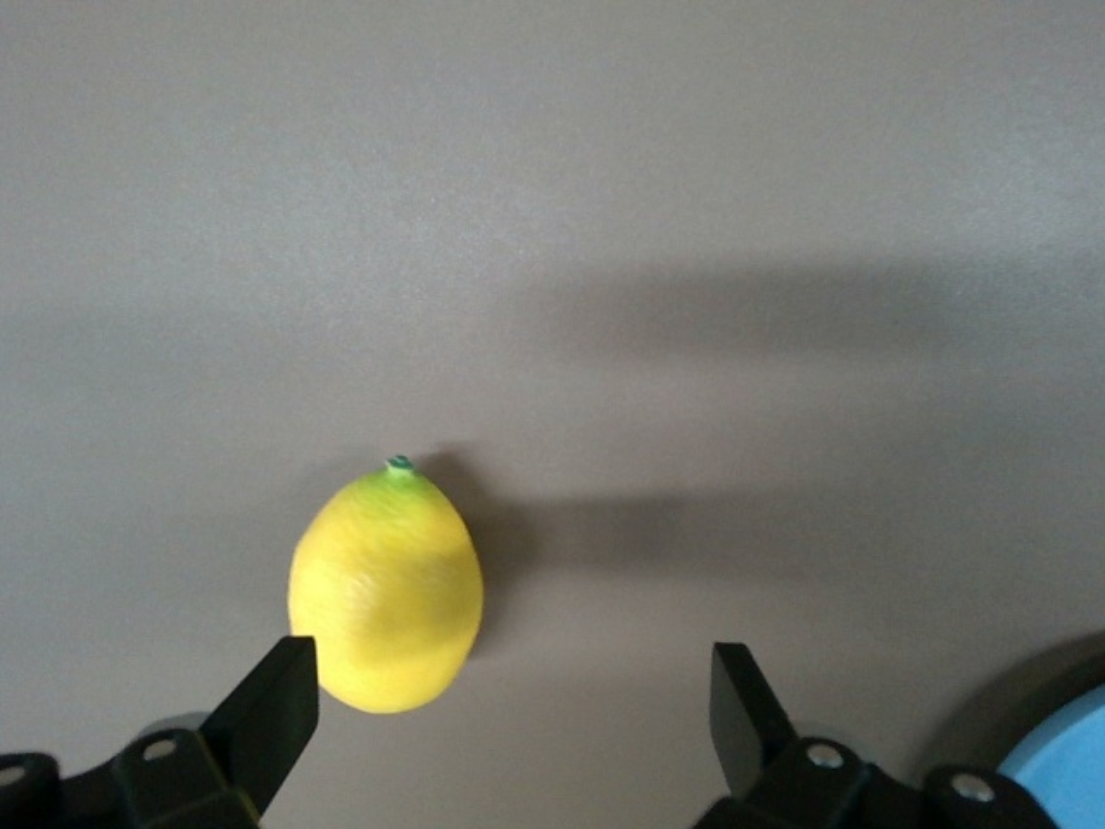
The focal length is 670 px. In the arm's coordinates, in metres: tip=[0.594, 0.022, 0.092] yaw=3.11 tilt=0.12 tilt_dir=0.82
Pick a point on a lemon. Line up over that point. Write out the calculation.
Lemon: pixel (385, 586)
Spot straight below the gripper: (551, 538)
Error right in the picture ≈ -0.043 m
Error up in the picture ≈ 0.007 m, ignoring height (the point only appears below the landing spot because of the viewpoint)
Picture right, in the arm's axes = (cos(yaw), sin(yaw)) = (cos(3.11), sin(3.11)) = (-1.000, 0.032)
Picture up, in the arm's axes = (-sin(yaw), cos(yaw)) = (-0.032, -1.000)
Move = error right × picture right + error up × picture up = -0.043 × (-1.000, 0.032) + 0.007 × (-0.032, -1.000) = (0.043, -0.008) m
Target = tip + move = (0.594, 0.022) + (0.043, -0.008) = (0.637, 0.014) m
Distance to move = √(0.043² + (-0.008)²) = 0.044 m
Lined up before the move (within 0.02 m)? 0.044 ≥ 0.02, so no
